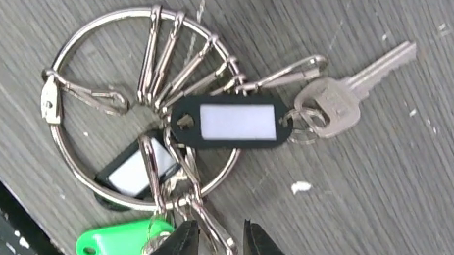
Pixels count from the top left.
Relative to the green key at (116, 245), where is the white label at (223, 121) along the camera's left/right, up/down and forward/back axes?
right: 51 mm, then up: 54 mm, then back: 32 mm
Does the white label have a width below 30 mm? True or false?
true
